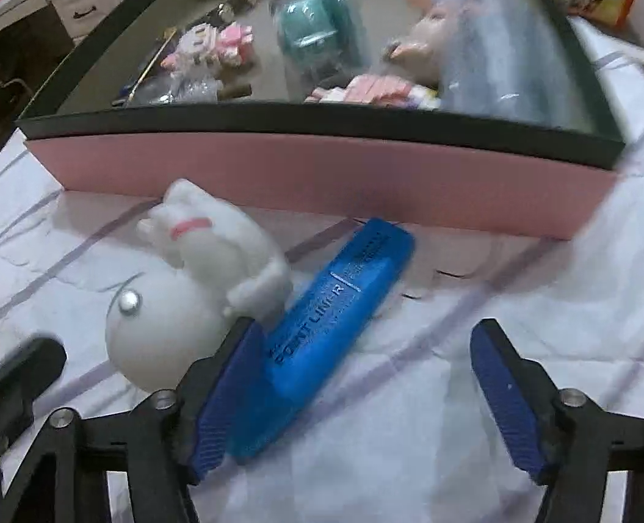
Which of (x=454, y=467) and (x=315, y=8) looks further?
(x=315, y=8)

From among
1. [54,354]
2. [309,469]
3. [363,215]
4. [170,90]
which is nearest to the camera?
[54,354]

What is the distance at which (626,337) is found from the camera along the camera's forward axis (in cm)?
10.8

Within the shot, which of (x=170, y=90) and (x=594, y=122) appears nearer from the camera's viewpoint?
(x=594, y=122)

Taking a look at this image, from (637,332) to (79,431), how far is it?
0.18 metres

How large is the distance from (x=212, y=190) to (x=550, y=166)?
0.13 metres

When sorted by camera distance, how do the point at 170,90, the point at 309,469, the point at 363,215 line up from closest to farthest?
1. the point at 309,469
2. the point at 363,215
3. the point at 170,90

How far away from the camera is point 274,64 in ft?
0.66

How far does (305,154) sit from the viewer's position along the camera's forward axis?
0.12 metres

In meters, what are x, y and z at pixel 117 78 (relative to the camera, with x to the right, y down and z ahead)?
(-0.144, -0.119, 0.208)

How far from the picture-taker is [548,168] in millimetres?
99

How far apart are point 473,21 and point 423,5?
0.06 m

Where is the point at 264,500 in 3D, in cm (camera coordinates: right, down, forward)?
(-2.1, 8.1, 10.8)

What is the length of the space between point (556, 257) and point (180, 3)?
32.4cm

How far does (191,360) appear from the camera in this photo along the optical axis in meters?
0.11

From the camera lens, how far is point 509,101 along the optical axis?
10.7 cm

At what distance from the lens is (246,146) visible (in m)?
0.12

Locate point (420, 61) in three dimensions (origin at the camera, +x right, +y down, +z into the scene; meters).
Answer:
(0.044, -0.092, 0.151)

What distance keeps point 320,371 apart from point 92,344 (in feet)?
0.34

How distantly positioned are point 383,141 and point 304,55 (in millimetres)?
83

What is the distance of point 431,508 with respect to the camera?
99 millimetres

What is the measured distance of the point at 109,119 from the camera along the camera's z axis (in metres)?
0.13

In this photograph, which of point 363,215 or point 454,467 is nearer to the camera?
point 454,467
